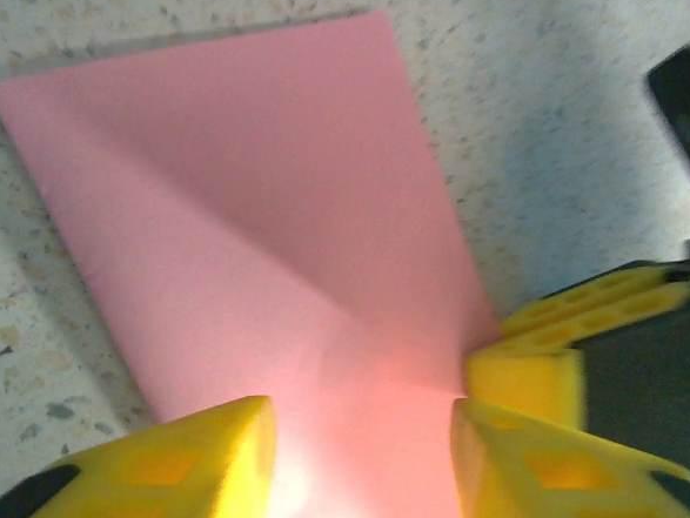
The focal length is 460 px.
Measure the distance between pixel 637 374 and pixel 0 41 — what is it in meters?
0.15

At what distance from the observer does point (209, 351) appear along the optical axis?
4.34 inches

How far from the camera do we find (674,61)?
125mm

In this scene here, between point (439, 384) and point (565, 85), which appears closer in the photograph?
point (439, 384)

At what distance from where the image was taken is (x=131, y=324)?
10.1cm

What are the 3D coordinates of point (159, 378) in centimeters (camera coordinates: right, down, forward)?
(-4.2, 2.7, 10.5)

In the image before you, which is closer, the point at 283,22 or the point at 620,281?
the point at 283,22

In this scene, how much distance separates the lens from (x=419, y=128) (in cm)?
14.2

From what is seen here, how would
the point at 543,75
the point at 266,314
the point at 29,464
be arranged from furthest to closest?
the point at 543,75 → the point at 266,314 → the point at 29,464

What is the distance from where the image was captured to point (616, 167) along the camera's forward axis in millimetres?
202

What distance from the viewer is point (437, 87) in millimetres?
146

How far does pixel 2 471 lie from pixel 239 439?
52mm

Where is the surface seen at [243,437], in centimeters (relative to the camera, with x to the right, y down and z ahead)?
(-1.7, 3.1, 7.9)

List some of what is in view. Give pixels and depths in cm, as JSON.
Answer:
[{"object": "paper", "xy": [250, 197], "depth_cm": 11.5}]

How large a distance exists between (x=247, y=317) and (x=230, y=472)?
0.154 feet

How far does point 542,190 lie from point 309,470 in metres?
0.13

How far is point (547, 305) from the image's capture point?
0.15 meters

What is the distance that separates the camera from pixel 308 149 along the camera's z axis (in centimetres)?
12.3
